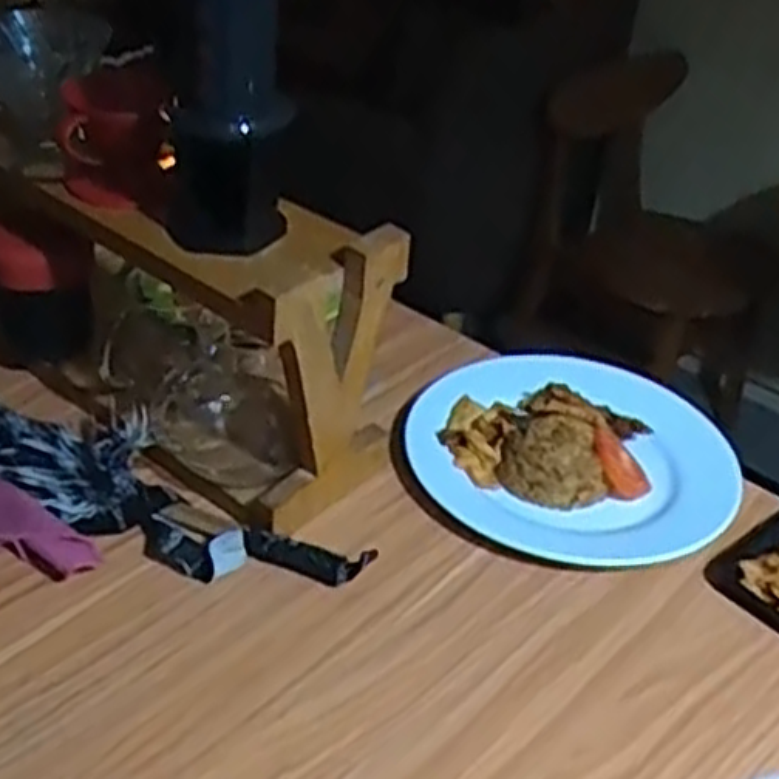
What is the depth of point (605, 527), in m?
0.815
